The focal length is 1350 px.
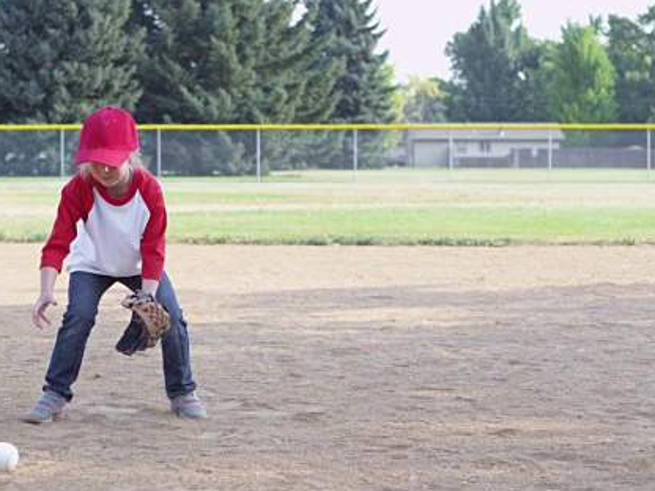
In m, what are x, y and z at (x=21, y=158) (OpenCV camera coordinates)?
(-7.45, -2.12, 32.97)

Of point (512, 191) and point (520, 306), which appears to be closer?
point (520, 306)

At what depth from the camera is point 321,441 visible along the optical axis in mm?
5204

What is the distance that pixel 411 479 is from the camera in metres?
4.59

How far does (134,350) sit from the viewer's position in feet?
18.3

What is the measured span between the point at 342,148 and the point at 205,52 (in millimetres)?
16985

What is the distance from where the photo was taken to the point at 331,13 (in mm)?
67116

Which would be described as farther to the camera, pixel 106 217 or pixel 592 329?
pixel 592 329

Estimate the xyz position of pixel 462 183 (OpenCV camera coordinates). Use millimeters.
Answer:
(3388, -1565, 34090)

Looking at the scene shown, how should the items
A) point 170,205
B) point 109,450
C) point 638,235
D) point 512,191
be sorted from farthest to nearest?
point 512,191 → point 170,205 → point 638,235 → point 109,450

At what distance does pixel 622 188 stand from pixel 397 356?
25494 millimetres

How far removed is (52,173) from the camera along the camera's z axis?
33.0 metres

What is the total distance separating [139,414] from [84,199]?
97 cm

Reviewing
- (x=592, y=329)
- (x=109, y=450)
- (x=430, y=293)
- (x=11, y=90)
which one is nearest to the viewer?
(x=109, y=450)

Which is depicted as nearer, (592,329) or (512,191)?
(592,329)

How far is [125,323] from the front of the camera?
8.88 meters

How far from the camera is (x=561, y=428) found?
545cm

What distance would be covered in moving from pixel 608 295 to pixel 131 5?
4208 cm

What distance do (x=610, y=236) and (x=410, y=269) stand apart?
4.73 metres

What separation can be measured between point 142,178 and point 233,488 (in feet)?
5.26

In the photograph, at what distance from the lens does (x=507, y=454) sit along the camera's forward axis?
498cm

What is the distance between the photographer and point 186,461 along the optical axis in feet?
16.0

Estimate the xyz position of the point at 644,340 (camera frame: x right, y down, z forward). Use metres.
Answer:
(1.91, 0.57, 8.13)
